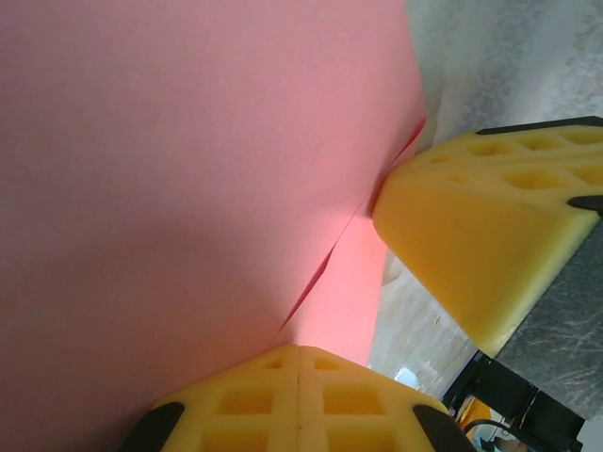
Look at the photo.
(1) Tell me the distance between the camera and the spot at pixel (405,326). Tell me briefly.
Solution: Roughly 16.8 centimetres from the viewpoint.
(2) How much distance separates the camera from the spot at pixel (477,329)? Tell me briefly.
Solution: It's roughly 6.7 centimetres from the lens.
(3) Is the spot at pixel (386,52) more than 10 centimetres from where the picture was taken? Reply YES or NO.
Solution: NO
(4) Tell me the distance between the camera and the spot at pixel (426,166). Tell me briefly.
Solution: Somewhere near 8.6 centimetres.
